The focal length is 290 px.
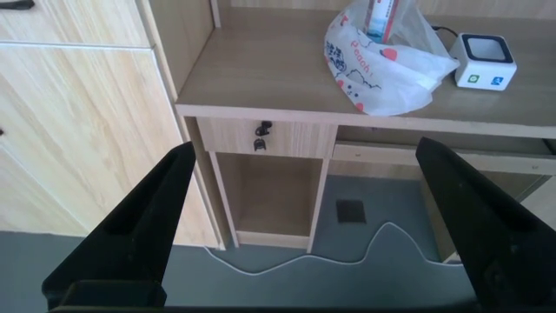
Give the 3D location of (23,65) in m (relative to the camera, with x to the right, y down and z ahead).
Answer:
(-0.438, -0.161, 0.485)

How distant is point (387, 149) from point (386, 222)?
60.1 cm

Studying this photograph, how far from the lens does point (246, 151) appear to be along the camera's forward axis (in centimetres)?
62.6

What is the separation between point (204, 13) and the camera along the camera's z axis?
64.6 cm

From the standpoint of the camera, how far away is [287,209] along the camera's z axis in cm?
99.9

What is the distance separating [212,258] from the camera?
1002 mm

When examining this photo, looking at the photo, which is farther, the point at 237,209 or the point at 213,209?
the point at 237,209

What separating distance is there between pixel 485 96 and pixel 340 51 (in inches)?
11.90

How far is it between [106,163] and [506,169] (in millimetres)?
891

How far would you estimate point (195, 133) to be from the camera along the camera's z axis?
0.618 meters

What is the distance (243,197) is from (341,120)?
58.0cm

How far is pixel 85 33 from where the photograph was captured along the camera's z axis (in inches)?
17.21

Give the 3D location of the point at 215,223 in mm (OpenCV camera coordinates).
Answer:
(-199, 189, 874)

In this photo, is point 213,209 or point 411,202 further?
point 411,202

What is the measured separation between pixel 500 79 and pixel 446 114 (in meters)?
0.144

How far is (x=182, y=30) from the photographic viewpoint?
1.752 feet

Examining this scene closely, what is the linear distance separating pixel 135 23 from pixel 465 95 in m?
0.597

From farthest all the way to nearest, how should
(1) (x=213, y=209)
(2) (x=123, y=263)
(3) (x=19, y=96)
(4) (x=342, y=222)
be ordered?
1. (4) (x=342, y=222)
2. (1) (x=213, y=209)
3. (3) (x=19, y=96)
4. (2) (x=123, y=263)

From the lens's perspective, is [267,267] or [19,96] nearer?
[19,96]

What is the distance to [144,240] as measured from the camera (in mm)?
88

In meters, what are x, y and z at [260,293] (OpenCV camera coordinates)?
(-0.070, 0.434, 0.944)

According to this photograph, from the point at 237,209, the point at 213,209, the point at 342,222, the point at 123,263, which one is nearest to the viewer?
the point at 123,263

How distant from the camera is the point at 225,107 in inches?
20.69
